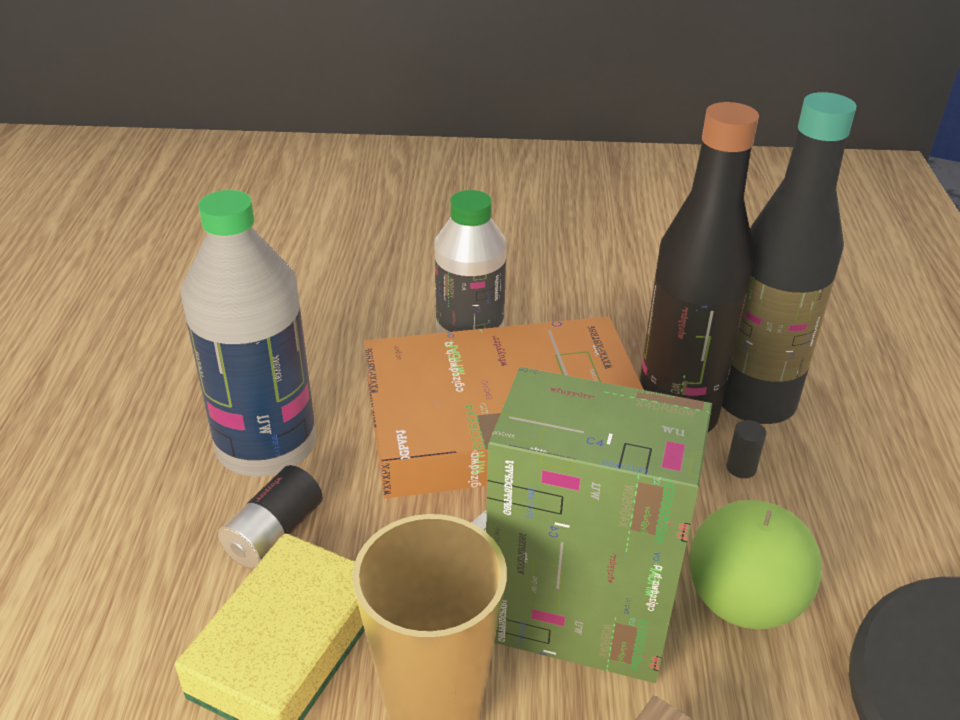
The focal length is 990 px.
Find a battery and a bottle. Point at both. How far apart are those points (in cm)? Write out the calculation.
Battery: pixel (270, 515), depth ≈ 59.7 cm
Bottle: pixel (792, 269), depth ≈ 62.7 cm
Difference across the image ≈ 35.7 cm
Depth difference = 62.7 - 59.7 = 3.0 cm
Total distance = √(difference across the image² + depth difference²) = √(35.7² + 3.0²) = 35.8 cm
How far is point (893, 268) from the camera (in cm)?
86.8
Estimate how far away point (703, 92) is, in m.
1.010
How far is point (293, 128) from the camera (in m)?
1.053
